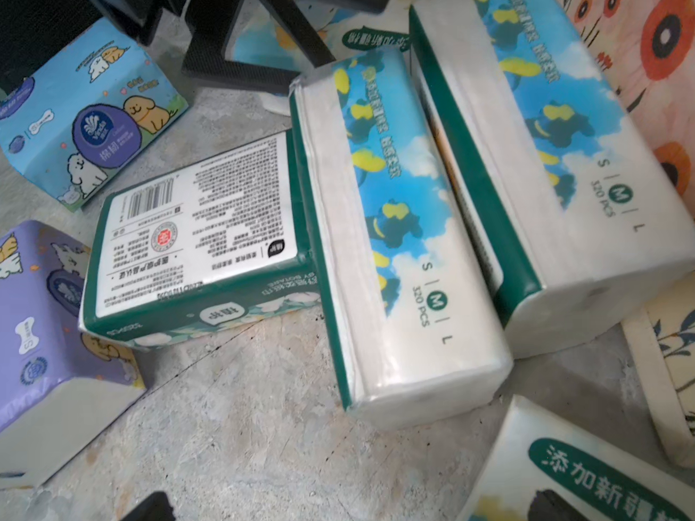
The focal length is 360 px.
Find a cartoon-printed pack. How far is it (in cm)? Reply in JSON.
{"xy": [83, 114], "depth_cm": 27.5}
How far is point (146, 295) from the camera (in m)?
0.189
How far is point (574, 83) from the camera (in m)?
0.129
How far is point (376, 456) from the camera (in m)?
0.187
